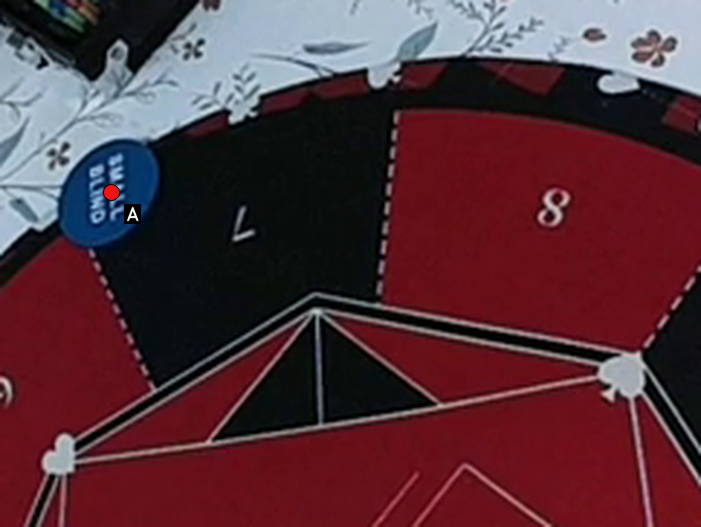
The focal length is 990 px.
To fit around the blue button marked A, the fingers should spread 2.0 inches.
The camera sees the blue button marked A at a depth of 15.5 inches.
